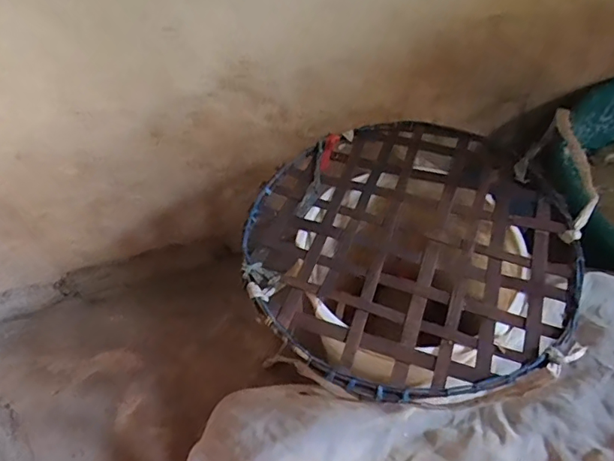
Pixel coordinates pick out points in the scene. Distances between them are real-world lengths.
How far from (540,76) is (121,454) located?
756 millimetres

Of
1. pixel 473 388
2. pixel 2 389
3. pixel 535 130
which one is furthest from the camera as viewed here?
pixel 535 130

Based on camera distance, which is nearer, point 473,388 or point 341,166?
point 473,388

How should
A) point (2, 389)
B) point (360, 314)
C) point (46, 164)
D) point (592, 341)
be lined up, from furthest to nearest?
point (2, 389)
point (46, 164)
point (592, 341)
point (360, 314)

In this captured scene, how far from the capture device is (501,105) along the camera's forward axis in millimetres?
785

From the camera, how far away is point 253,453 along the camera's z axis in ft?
1.677

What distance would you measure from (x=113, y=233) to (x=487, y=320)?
52.8 cm

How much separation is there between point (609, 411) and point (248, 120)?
0.504 m

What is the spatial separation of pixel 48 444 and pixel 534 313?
24.65 inches

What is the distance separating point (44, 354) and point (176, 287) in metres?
0.214

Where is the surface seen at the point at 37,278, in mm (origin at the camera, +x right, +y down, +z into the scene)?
(-400, 71, 750)

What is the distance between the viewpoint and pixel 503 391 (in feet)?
1.445

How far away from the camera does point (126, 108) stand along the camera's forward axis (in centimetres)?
58.8

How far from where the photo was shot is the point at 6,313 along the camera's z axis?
77.1cm

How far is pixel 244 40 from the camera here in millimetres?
556

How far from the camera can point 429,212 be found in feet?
1.811

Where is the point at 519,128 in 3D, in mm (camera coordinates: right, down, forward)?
(355, -171, 843)

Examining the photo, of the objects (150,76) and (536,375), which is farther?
(150,76)

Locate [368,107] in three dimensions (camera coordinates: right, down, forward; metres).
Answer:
(0.083, -0.167, 0.687)

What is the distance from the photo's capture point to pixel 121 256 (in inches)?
30.23

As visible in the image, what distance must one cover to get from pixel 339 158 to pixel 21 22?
1.176ft

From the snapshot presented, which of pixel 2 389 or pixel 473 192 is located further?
pixel 2 389

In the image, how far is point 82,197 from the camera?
675 mm
